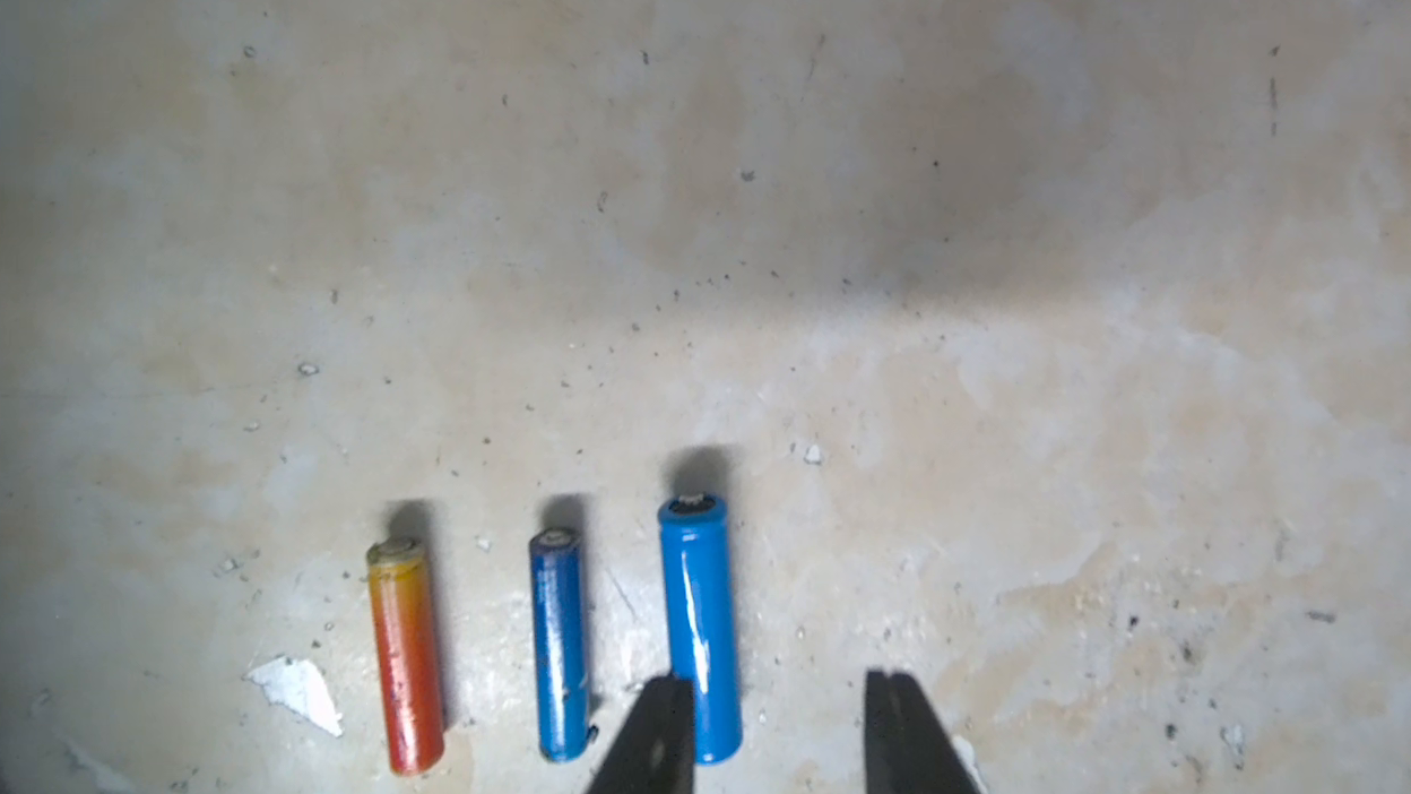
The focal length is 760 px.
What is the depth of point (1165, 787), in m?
0.18
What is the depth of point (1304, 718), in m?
0.18
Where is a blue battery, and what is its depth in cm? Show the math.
Position in the image: (691, 519)
Endpoints: (691, 496), (711, 762)
Span in pixels = sqrt((711 - 691)^2 + (762 - 496)^2) = 267 px
Actual span ≈ 5.0 cm
Distance from the camera = focal length * actual span / span in pixels = 760 * 5.0 / 267 = 14.2 cm
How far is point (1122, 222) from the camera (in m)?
0.16
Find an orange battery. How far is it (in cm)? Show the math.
Position in the image: (404, 619)
Endpoints: (394, 537), (419, 772)
Span in pixels = sqrt((419 - 394)^2 + (772 - 537)^2) = 236 px
Actual span ≈ 4.4 cm
Distance from the camera = focal length * actual span / span in pixels = 760 * 4.4 / 236 = 14.2 cm
